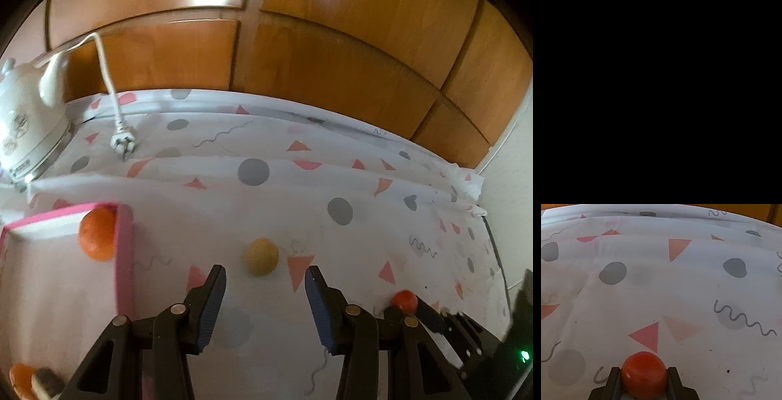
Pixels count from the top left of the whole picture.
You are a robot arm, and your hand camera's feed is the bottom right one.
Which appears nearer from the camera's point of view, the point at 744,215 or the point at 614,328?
the point at 614,328

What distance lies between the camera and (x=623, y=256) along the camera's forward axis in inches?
8.14

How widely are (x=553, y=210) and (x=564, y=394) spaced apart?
1.118ft

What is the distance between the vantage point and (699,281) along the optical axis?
191mm

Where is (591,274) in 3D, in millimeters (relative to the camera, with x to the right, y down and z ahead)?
(-76, -32, 193)

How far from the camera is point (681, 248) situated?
7.98 inches

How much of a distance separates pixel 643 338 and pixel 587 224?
9.27 inches

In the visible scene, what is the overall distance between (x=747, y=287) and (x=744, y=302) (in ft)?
0.08

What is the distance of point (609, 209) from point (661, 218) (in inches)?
3.91

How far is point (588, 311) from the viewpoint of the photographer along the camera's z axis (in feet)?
0.52

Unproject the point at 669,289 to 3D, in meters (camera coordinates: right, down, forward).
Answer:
(0.008, -0.012, 0.182)

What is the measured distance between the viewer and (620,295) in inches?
6.82

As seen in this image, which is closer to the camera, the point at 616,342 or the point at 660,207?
the point at 616,342

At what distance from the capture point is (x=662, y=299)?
0.17 meters

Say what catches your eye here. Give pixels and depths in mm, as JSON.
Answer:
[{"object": "red fruit", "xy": [644, 375], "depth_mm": 100}]

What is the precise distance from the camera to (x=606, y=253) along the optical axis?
0.21 m

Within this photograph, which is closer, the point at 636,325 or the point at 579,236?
the point at 636,325

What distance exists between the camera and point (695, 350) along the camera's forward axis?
0.14 metres
